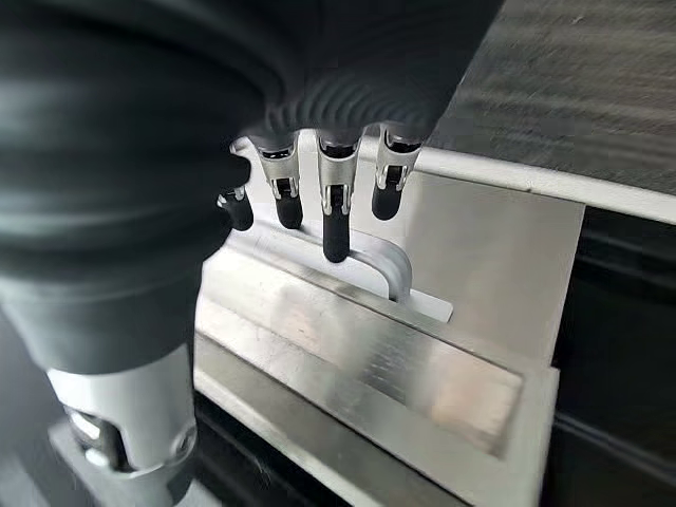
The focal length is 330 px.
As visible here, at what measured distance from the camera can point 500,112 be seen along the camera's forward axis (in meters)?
0.571

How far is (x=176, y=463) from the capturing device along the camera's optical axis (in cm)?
7.4

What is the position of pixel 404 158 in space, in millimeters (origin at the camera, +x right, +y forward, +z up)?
(36, 146, 49)

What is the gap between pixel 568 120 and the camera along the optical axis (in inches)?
20.66

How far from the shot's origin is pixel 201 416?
0.643ft

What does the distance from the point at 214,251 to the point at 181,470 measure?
0.051 m

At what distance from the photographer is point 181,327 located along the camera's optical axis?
0.067 m

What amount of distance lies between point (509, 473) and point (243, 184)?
0.170 m

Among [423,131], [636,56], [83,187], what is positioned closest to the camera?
[83,187]

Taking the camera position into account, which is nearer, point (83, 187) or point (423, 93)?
point (83, 187)

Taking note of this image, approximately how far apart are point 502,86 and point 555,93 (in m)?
0.078

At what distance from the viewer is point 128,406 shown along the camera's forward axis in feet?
0.214

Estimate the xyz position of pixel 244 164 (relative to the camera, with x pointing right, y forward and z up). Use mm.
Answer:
(-16, 71, 23)

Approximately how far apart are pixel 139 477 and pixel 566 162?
0.691 metres

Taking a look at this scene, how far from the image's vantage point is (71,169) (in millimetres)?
48

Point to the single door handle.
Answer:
[387, 270]

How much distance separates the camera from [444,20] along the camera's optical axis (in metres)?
0.065

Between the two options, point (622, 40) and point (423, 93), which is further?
point (622, 40)
